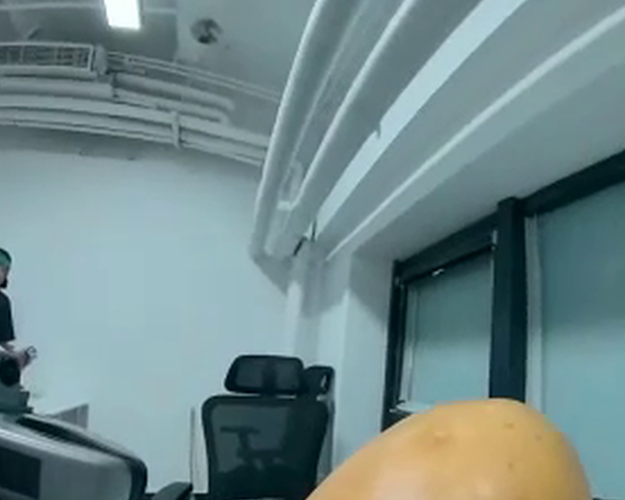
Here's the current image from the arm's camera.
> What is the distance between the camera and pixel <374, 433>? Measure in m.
1.70
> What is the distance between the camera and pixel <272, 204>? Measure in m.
2.03
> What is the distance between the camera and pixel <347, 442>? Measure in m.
1.67
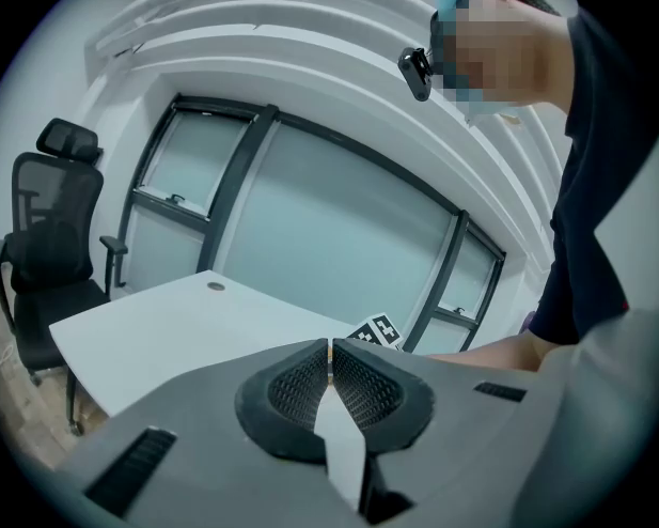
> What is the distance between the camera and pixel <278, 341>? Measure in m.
0.41
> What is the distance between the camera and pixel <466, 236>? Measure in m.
1.24
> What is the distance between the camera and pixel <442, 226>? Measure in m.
1.20
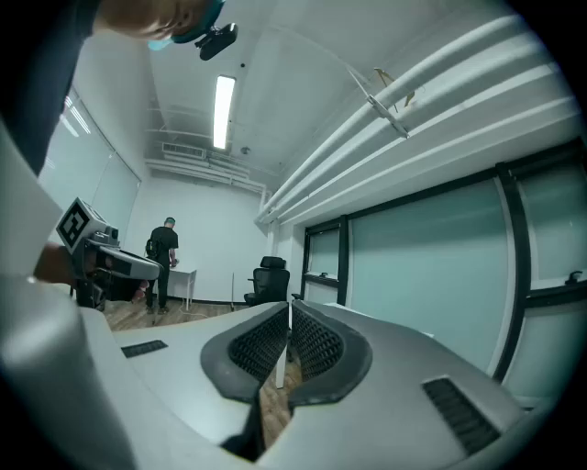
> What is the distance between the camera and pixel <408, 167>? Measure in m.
0.85
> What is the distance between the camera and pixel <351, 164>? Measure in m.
1.11
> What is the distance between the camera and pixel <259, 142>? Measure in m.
2.39
